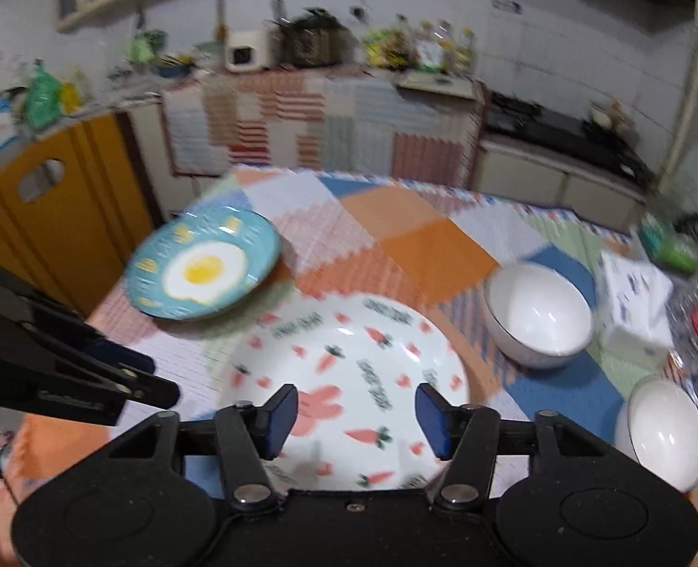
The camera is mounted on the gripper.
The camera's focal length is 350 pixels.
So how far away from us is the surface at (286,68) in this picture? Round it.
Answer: 53 inches.
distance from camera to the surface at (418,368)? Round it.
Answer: 12 inches.
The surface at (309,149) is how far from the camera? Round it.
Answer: 53 inches.
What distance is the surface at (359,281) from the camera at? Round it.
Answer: 16 inches.
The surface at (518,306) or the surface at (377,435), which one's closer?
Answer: The surface at (377,435).
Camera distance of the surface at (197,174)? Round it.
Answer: 61 inches.
